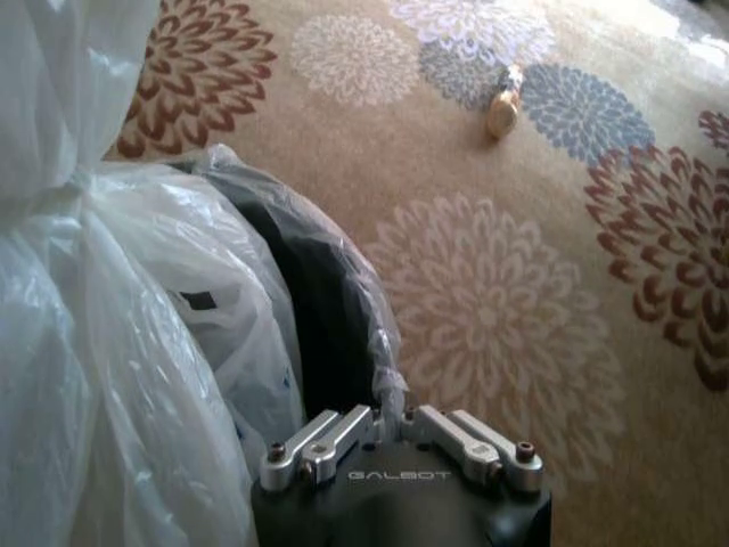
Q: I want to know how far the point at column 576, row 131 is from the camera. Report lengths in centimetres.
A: 90.7 cm
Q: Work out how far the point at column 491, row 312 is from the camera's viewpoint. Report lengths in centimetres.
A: 59.9 cm
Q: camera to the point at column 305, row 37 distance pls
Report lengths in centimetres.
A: 94.4 cm
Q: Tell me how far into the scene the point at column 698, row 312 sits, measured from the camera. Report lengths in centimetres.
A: 66.5 cm
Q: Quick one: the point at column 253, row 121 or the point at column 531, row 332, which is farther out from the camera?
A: the point at column 253, row 121
